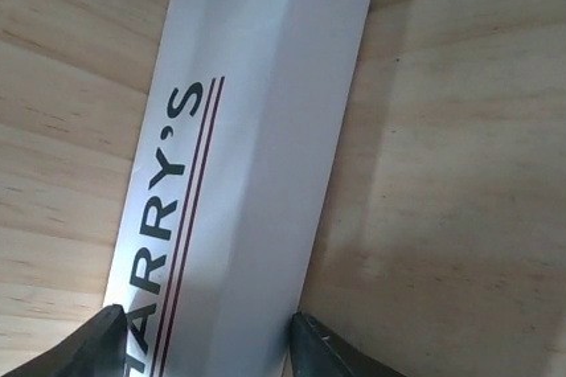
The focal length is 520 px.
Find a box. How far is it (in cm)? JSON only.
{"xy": [261, 39], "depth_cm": 13.1}
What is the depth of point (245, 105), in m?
0.132
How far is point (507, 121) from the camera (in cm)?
11.7
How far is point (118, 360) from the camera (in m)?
0.141
